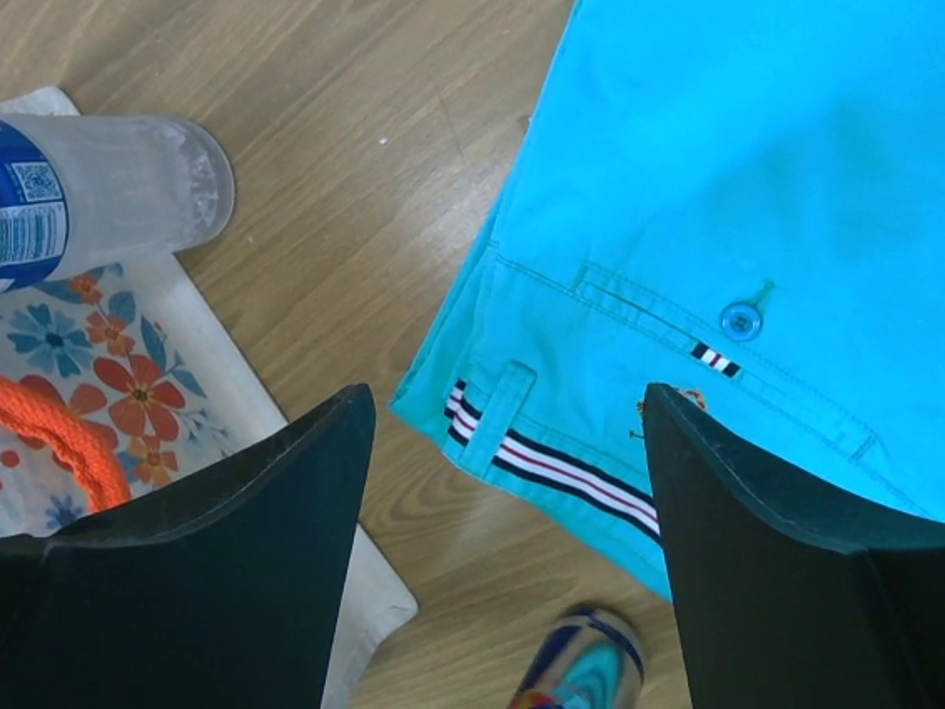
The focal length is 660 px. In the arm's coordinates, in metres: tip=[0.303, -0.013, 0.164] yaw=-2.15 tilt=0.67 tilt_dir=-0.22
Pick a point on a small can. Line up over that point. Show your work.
Small can: at (588, 663)
Spot straight below the gripper: (598, 288)
Gap right in the image ≈ -0.002 m
Gap up in the image ≈ -0.183 m
Image right, in the arm's axes = (cos(yaw), sin(yaw)) = (cos(-2.15), sin(-2.15)) = (-0.547, -0.837)
Image up, in the arm's axes = (-sin(yaw), cos(yaw)) = (0.837, -0.547)
Move = gap right * image right + gap up * image up = -0.002 * (-0.547, -0.837) + (-0.183) * (0.837, -0.547) = (-0.152, 0.102) m
Target = tip + move = (0.303, -0.013) + (-0.152, 0.102) = (0.151, 0.089) m
Distance to move = sqrt((-0.152)^2 + 0.102^2) = 0.183 m
Lined up before the move (within 0.02 m)? 0.183 >= 0.02, so no
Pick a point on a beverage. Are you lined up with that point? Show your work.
Beverage: at (96, 191)
Spot straight below the gripper: (598, 288)
Gap right in the image ≈ -0.186 m
Gap up in the image ≈ 0.041 m
Image right, in the arm's axes = (cos(yaw), sin(yaw)) = (cos(-2.15), sin(-2.15)) = (-0.547, -0.837)
Image up, in the arm's axes = (-sin(yaw), cos(yaw)) = (0.837, -0.547)
Move = gap right * image right + gap up * image up = -0.186 * (-0.547, -0.837) + 0.041 * (0.837, -0.547) = (0.136, 0.133) m
Target = tip + move = (0.303, -0.013) + (0.136, 0.133) = (0.439, 0.120) m
Distance to move = sqrt(0.136^2 + 0.133^2) = 0.190 m
Lined up (within 0.02 m)? 0.190 >= 0.02, so no
